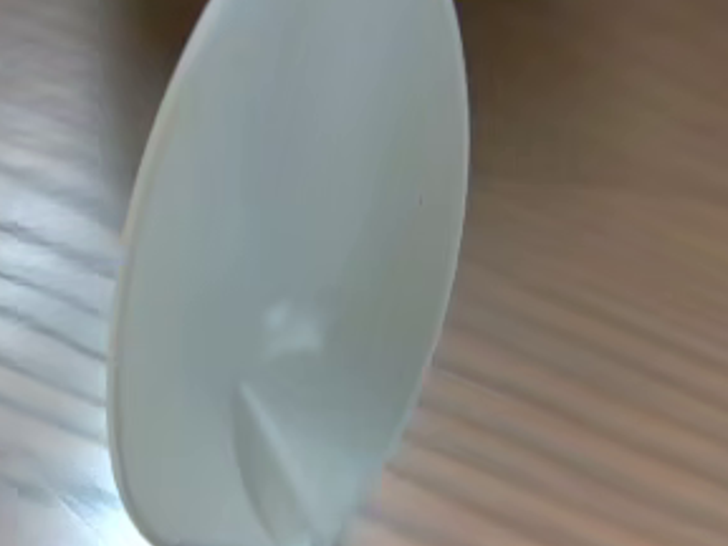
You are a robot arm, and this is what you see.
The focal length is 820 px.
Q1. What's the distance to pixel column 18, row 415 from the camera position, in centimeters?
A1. 12.8cm

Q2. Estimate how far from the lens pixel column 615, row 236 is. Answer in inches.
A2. 5.2in

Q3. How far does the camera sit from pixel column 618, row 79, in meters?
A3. 0.123m

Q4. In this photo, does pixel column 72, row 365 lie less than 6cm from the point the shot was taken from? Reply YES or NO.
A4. NO

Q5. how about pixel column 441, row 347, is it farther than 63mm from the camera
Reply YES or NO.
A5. YES

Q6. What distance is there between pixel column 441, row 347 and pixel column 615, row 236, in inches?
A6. 1.2in

